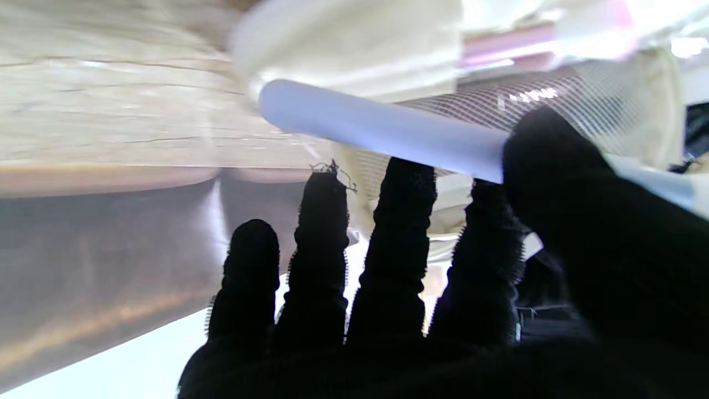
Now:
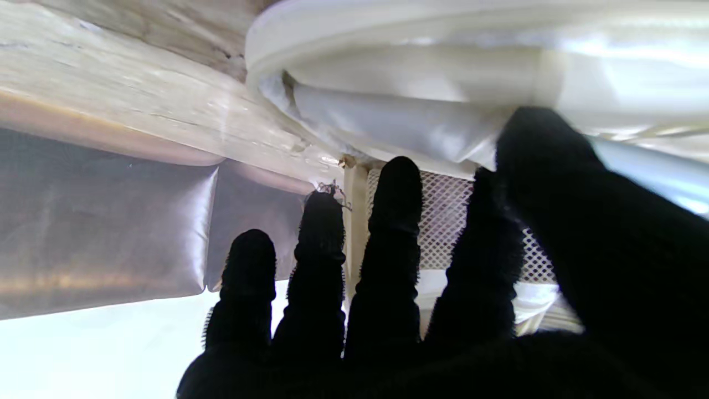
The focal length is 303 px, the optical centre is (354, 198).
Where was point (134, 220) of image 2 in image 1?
[162, 245]
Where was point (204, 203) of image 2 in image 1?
[217, 213]
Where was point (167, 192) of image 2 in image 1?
[181, 213]
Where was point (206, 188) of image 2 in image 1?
[214, 199]
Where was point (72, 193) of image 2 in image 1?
[102, 237]
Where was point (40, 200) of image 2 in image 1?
[77, 250]
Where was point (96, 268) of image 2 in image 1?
[146, 295]
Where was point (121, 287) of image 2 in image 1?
[173, 305]
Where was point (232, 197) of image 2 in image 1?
[239, 202]
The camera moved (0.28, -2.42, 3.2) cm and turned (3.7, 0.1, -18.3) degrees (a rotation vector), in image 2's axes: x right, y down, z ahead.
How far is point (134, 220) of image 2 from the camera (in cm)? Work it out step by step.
Match in image 1: (162, 245)
Lens distortion: small
With the camera's turn undone = (162, 245) rotated by (-3.7, -0.1, 18.3) degrees = (152, 201)
Shift in y = 201 - 220 = -19 px
Pixels from centre = 201 - 198 = 3 px
Depth = (focal length × move down - pixels from centre × move ahead) / shift = (303 × (-2.42) - 3 × 3.2) / (-19) = (-733.26 - 9.6) / (-19) = -742.86 / (-19) = 39.1 cm
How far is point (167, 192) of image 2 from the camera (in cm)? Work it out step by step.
Match in image 1: (181, 213)
Lens distortion: small
With the camera's turn undone = (181, 213) rotated by (-3.7, -0.1, 18.3) degrees = (181, 177)
Shift in y = 177 - 192 = -15 px
Pixels from centre = 177 - 198 = -21 px
Depth = (focal length × move down - pixels from centre × move ahead) / shift = (303 × (-2.42) - (-21) × 3.2) / (-15) = (-733.26 - (-67.2)) / (-15) = -666.06 / (-15) = 44.4 cm
